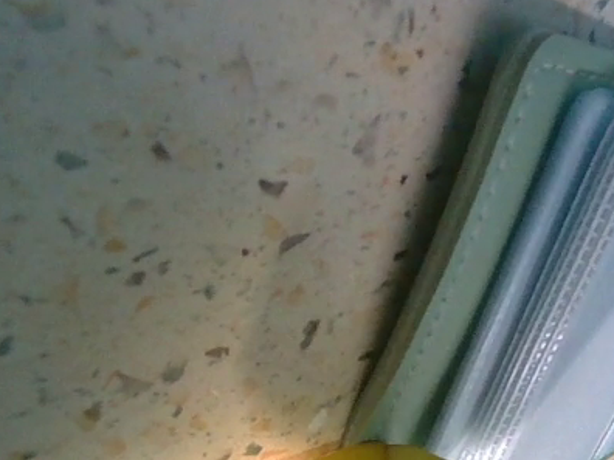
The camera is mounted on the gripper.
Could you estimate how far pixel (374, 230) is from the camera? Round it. about 7 centimeters
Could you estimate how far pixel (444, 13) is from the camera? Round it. about 6 centimeters
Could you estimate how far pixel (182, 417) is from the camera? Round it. about 7 centimeters
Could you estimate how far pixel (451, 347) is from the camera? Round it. about 8 centimeters
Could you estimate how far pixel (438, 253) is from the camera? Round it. about 8 centimeters
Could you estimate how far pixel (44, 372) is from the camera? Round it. about 6 centimeters
